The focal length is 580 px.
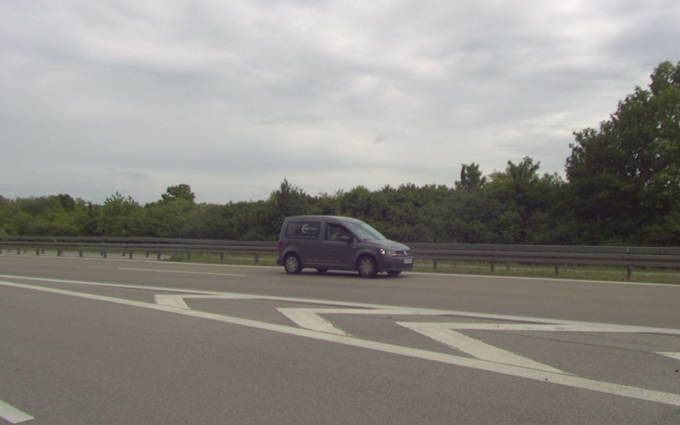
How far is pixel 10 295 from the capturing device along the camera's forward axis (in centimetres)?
1282

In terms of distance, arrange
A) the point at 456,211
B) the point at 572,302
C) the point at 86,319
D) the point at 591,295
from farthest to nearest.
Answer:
1. the point at 456,211
2. the point at 591,295
3. the point at 572,302
4. the point at 86,319

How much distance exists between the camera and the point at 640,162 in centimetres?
3356

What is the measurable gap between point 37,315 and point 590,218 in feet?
111

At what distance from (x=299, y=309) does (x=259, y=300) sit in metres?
1.55

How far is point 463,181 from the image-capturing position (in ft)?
144

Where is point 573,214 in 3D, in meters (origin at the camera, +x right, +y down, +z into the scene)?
(14.75, 0.15, 36.19)

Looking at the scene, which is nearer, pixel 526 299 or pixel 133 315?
pixel 133 315

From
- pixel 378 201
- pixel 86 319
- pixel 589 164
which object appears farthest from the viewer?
pixel 378 201

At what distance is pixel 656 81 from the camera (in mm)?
34650

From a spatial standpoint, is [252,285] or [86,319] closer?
[86,319]

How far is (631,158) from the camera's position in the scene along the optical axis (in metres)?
34.2

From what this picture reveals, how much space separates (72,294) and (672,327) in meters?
11.6

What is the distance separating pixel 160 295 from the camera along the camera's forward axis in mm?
12510

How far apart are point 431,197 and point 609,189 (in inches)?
506

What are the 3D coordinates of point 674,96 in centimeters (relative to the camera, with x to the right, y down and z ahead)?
(1901, -640, 3235)

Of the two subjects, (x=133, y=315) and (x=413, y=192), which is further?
(x=413, y=192)

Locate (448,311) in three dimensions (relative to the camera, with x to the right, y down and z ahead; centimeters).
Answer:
(181, 161, 962)

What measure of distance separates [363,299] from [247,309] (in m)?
2.32

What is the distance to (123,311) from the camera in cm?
1024

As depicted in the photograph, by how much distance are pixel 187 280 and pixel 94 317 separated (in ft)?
23.0

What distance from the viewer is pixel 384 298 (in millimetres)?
11457

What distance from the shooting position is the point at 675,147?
31.7 metres
